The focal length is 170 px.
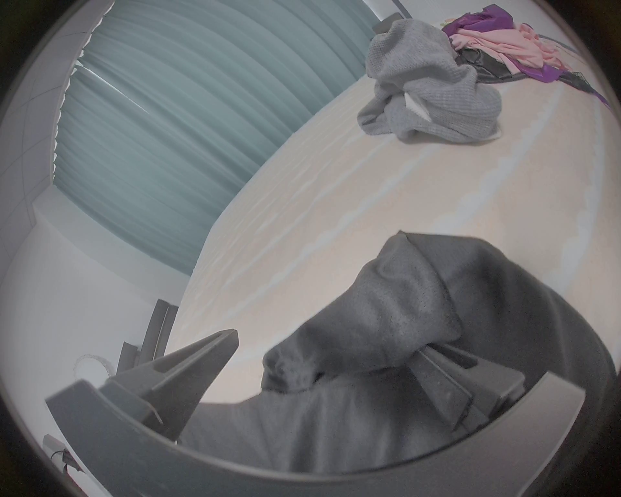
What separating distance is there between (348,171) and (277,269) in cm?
16.3

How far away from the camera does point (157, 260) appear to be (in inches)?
68.96

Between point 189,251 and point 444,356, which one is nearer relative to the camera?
point 444,356

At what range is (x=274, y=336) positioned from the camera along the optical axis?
157mm

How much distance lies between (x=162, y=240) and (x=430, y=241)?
7.782 feet

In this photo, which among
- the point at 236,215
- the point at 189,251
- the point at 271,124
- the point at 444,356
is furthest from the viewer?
the point at 189,251

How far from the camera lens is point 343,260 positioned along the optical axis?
5.83 inches

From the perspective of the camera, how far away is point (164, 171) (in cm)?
110.7

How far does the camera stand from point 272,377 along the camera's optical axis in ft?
0.362

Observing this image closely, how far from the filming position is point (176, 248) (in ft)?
5.602

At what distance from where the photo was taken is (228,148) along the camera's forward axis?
1.110m

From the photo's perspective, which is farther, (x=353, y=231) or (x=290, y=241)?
(x=290, y=241)

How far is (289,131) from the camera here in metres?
1.101

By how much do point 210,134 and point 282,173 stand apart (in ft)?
3.605

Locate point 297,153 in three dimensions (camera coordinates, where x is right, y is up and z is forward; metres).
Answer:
(-0.040, 0.290, 0.474)

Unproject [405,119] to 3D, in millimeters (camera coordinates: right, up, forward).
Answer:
(103, 139, 139)

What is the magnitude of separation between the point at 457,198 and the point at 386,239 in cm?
6.5

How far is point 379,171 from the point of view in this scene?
17.4 centimetres

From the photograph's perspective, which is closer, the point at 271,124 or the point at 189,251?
the point at 271,124

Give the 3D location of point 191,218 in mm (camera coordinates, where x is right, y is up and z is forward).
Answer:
(-1214, 304, 1484)

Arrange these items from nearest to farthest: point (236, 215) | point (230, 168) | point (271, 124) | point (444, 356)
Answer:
point (444, 356), point (236, 215), point (271, 124), point (230, 168)

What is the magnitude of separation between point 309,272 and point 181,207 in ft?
5.941

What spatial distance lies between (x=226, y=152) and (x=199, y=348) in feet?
4.823
